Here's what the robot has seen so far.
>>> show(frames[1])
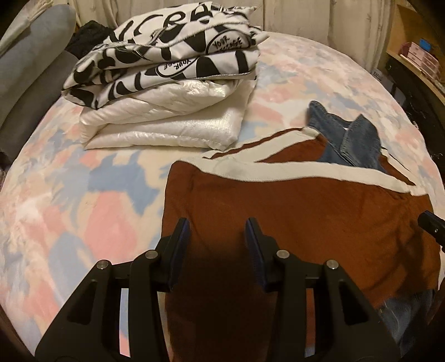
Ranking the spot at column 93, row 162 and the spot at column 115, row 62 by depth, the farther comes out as the spot at column 93, row 162.
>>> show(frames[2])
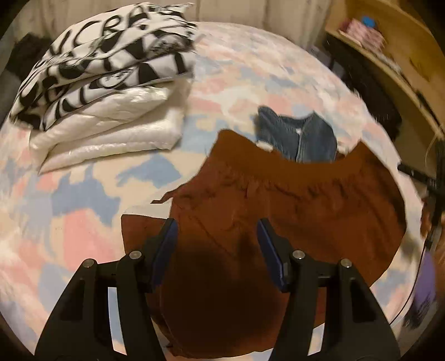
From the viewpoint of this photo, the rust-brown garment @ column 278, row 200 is 20.2 centimeters away.
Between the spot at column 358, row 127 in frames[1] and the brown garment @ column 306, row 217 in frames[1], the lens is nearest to the brown garment @ column 306, row 217 in frames[1].
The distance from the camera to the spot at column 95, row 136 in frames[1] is 24.7 centimeters.
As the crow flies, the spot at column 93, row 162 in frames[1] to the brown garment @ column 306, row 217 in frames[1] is 33.3 centimeters.
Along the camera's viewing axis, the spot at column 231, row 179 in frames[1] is 20.6 centimeters out.
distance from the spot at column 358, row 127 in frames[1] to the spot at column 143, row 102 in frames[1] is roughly 41.2 centimeters
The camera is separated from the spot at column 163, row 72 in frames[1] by 17.7 centimeters.
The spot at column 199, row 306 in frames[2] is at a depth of 11.9 centimeters.
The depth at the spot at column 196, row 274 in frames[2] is 13.7 centimeters.
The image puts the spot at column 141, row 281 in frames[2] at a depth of 5.8 centimeters.
